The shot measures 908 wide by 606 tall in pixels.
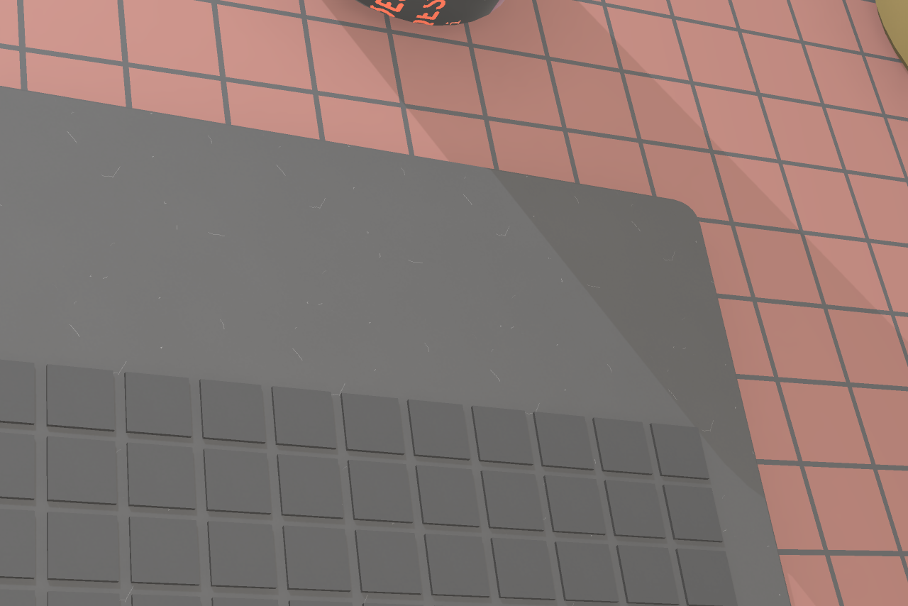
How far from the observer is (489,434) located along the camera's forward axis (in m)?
0.436

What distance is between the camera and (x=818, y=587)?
47.7 centimetres

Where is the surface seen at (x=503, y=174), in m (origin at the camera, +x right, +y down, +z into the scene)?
(0.015, -0.038, 0.488)

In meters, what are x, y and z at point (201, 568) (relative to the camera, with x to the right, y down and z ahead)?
(-0.059, 0.062, 0.381)

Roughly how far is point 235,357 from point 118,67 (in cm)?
10.0

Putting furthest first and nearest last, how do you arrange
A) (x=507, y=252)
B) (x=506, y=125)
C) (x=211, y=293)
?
1. (x=506, y=125)
2. (x=507, y=252)
3. (x=211, y=293)

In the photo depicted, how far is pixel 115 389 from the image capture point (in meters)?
0.395

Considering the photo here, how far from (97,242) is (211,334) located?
0.037 m

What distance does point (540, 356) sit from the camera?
45.9cm

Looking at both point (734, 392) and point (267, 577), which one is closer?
point (267, 577)

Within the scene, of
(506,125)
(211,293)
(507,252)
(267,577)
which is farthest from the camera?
(506,125)

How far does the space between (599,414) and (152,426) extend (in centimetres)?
13.1

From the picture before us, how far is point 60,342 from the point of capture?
395 mm

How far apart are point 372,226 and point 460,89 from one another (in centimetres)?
7.9

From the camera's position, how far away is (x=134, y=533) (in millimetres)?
377

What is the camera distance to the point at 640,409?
465 mm

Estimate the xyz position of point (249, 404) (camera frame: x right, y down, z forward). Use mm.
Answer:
(-51, 25, 408)

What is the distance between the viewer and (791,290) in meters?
0.536

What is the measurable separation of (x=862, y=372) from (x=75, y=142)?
26.3 cm

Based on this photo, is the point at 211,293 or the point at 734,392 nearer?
the point at 211,293

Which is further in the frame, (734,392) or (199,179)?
(734,392)

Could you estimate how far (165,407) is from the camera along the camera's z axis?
397mm

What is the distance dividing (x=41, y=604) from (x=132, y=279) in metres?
0.090
